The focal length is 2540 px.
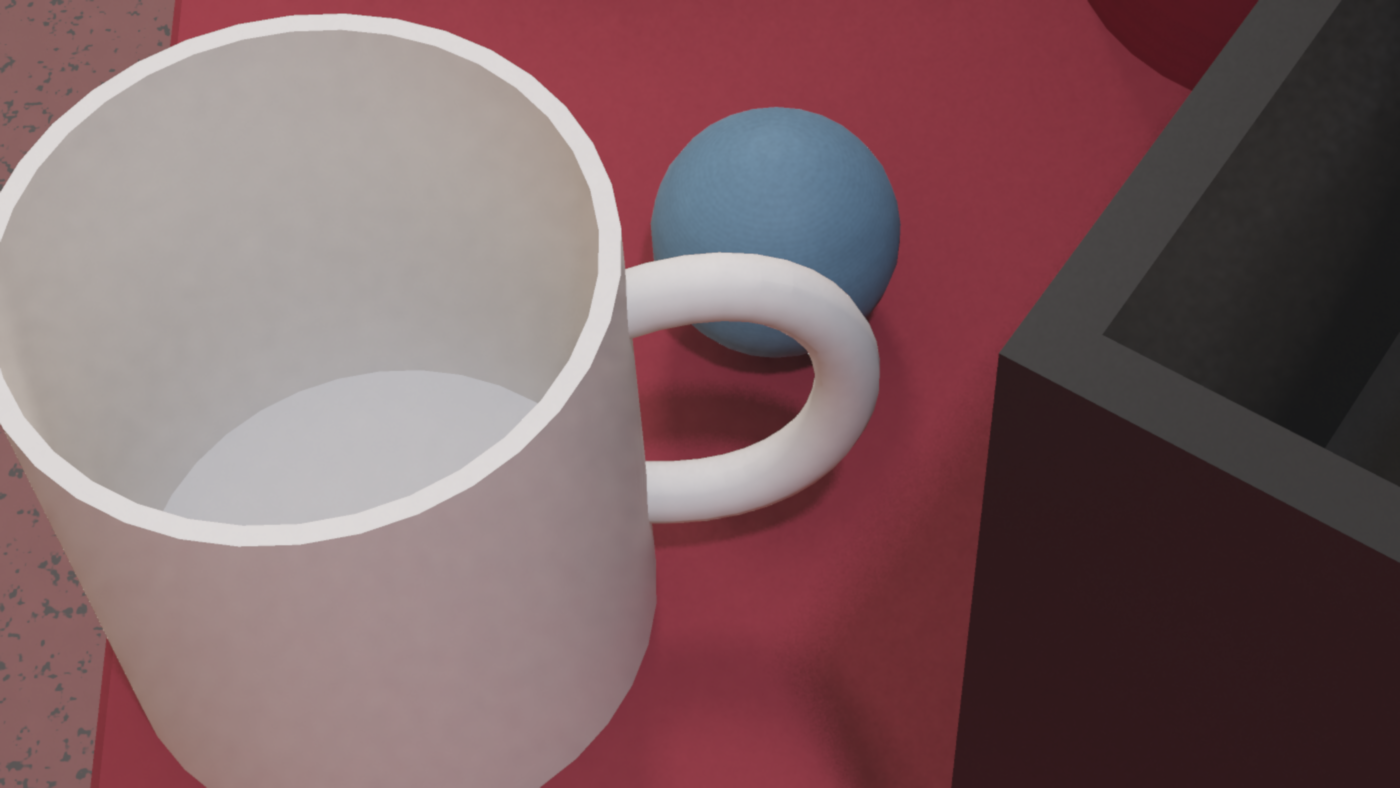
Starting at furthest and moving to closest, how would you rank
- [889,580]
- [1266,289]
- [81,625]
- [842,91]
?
[81,625]
[842,91]
[889,580]
[1266,289]

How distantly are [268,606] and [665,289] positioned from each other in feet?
0.23

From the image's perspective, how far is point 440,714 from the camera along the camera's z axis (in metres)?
0.37

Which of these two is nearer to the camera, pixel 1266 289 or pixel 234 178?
pixel 1266 289

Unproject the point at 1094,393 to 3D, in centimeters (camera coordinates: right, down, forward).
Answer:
(3.7, 0.0, 24.0)

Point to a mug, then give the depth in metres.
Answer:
(354, 361), 0.441 metres

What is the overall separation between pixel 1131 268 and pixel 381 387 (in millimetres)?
218

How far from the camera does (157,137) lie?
37.7cm

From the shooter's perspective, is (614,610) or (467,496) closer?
(467,496)

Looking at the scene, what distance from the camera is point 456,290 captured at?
42.1 cm

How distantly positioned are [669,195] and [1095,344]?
19.0 cm

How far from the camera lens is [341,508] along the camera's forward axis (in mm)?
430

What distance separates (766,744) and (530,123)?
0.11 metres

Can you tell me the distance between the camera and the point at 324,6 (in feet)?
1.63

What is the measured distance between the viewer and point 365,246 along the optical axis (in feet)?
1.36

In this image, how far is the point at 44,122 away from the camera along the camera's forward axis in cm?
153.6

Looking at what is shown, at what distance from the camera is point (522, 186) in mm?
384

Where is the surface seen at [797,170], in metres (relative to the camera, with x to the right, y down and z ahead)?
(0.016, -0.037, 0.417)
